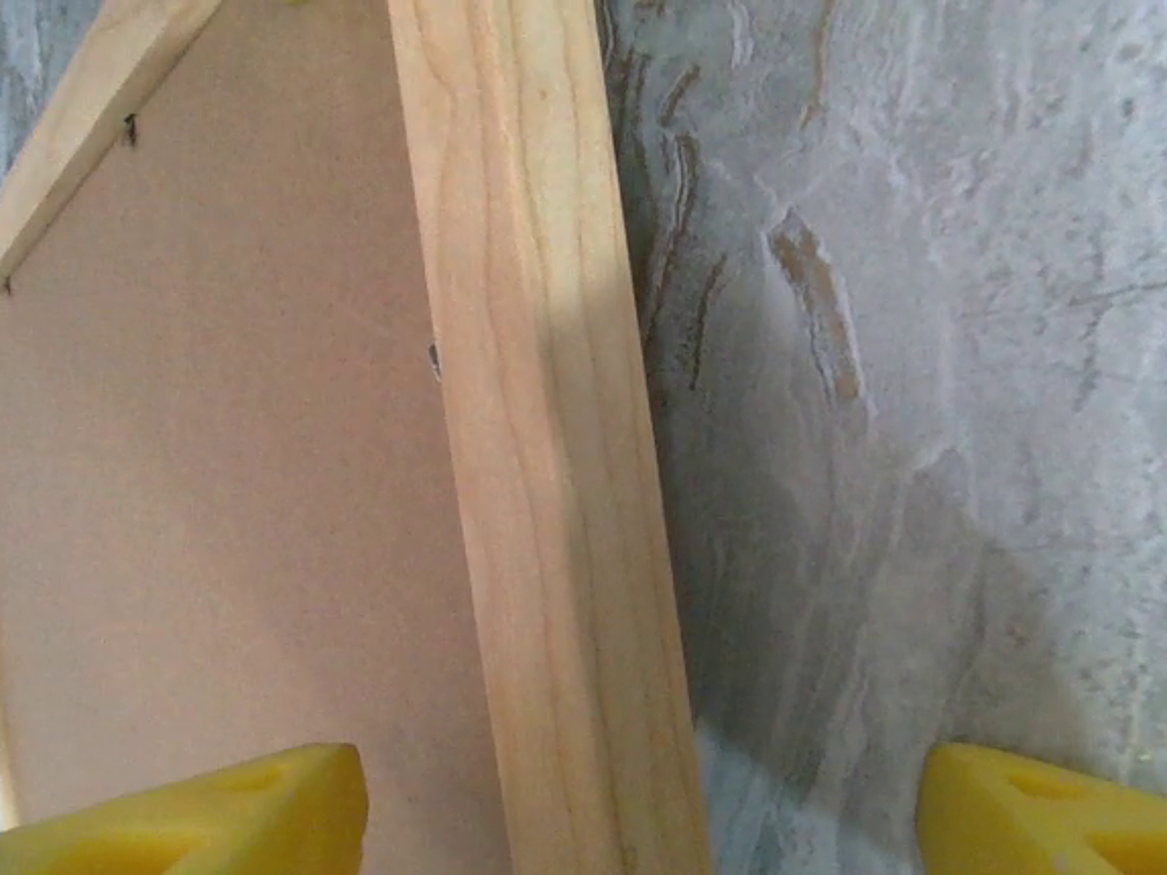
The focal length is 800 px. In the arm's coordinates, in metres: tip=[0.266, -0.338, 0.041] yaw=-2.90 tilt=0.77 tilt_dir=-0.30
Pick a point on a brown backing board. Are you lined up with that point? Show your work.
Brown backing board: at (210, 446)
Spot straight below the gripper: (641, 790)
Offset right in the picture ≈ -0.109 m
Offset up in the picture ≈ 0.039 m
Picture right, in the arm's axes = (cos(yaw), sin(yaw)) = (cos(-2.90), sin(-2.90)) = (-0.971, -0.239)
Picture up, in the arm's axes = (-sin(yaw), cos(yaw)) = (0.239, -0.971)
Move = offset right × picture right + offset up × picture up = -0.109 × (-0.971, -0.239) + 0.039 × (0.239, -0.971) = (0.115, -0.012) m
Goal = tip + move = (0.266, -0.338) + (0.115, -0.012) = (0.381, -0.350) m
Length of the move = √(0.115² + (-0.012)²) = 0.116 m
Lined up (within 0.02 m)? 0.116 ≥ 0.02, so no
